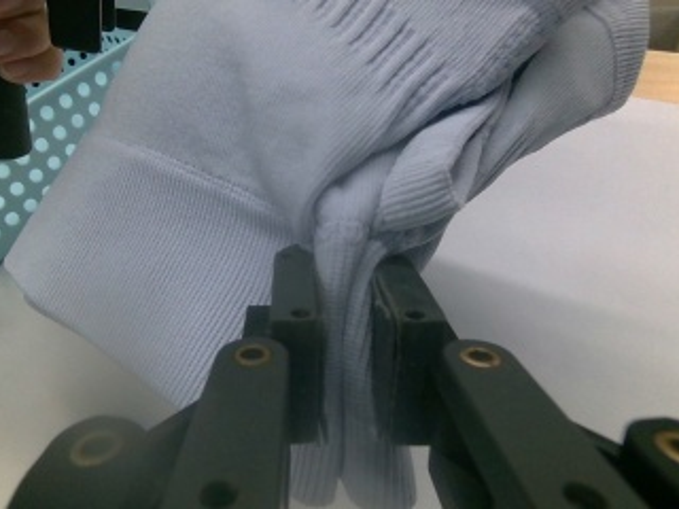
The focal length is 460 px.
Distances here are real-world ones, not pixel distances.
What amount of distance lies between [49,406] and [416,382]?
8.80 inches

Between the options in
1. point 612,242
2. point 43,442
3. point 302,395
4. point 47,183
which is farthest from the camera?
point 47,183

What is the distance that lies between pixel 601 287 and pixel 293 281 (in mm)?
198

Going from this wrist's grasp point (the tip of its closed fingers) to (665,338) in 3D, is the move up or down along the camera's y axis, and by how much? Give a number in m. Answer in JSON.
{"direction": "down", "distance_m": 0.030}

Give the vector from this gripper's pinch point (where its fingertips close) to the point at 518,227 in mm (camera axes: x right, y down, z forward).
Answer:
(98, -21, 147)

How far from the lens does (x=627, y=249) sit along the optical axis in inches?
9.52

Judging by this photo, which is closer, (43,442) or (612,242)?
(43,442)

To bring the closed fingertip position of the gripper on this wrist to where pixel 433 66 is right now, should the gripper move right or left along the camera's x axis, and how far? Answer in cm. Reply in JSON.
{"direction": "right", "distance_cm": 1.9}

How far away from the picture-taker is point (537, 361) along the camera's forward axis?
210mm

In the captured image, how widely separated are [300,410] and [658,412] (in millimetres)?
177

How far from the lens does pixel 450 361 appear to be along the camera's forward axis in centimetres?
7.0

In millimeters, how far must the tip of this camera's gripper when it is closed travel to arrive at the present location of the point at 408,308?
37

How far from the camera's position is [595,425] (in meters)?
0.19

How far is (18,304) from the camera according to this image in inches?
10.68

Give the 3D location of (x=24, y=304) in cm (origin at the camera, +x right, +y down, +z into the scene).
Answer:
(-19.8, 3.1, 27.0)

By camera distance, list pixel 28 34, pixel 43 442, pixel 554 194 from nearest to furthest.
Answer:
pixel 28 34 → pixel 43 442 → pixel 554 194

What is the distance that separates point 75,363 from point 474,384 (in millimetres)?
241

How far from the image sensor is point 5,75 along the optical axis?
6.55 inches

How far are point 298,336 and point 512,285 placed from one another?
0.609 feet

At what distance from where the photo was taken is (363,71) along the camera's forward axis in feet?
0.29

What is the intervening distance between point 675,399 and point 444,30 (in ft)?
0.60

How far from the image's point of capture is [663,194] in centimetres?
26.1

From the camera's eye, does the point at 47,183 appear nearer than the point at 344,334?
No

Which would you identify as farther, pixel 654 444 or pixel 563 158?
pixel 563 158

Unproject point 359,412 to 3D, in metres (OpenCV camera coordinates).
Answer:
(0.003, 0.029, 0.085)

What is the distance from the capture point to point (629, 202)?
261 mm

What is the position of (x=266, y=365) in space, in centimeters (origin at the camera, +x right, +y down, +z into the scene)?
(-1.1, 1.6, 6.6)
